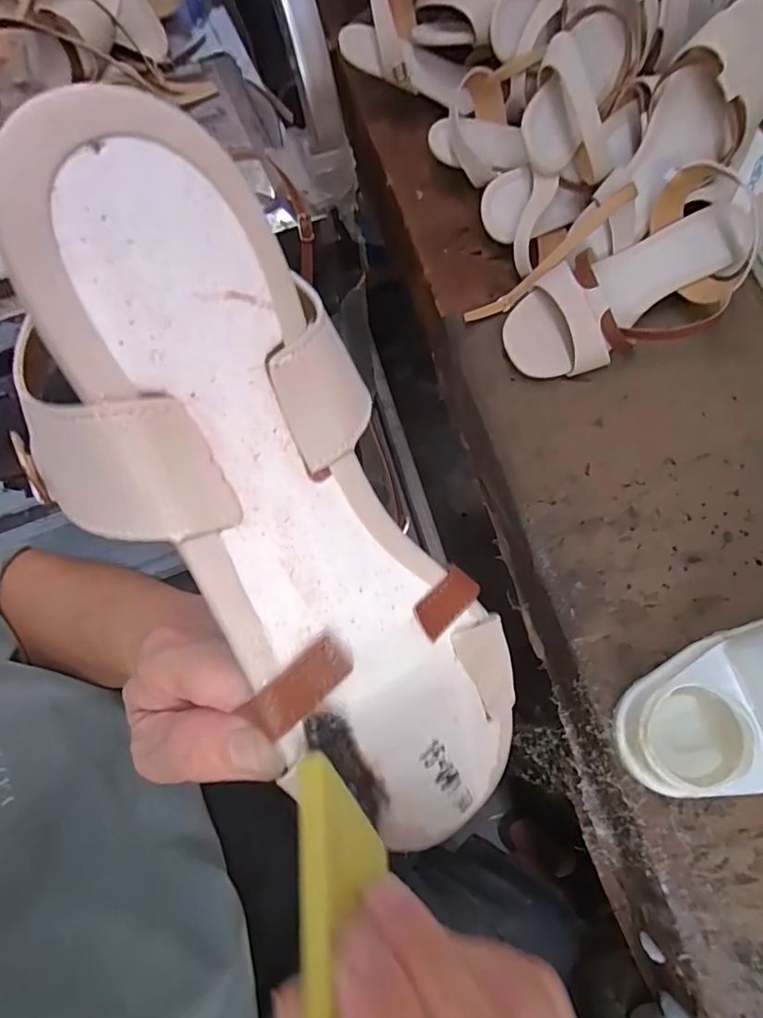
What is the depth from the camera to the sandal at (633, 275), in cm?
44.3
